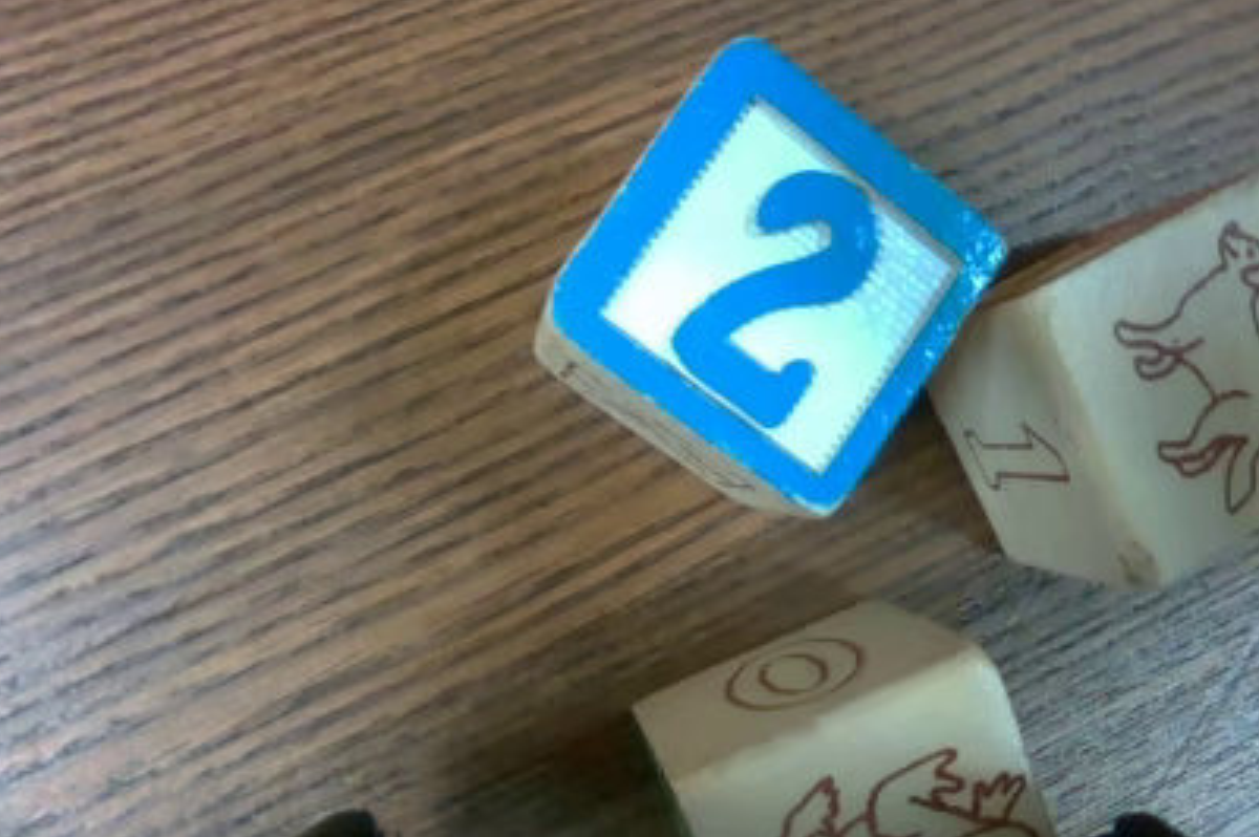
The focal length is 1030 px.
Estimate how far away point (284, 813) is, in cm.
10.5
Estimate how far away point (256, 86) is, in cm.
10.1
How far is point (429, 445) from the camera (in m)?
0.106
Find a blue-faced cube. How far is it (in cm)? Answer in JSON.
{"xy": [779, 269], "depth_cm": 8.3}
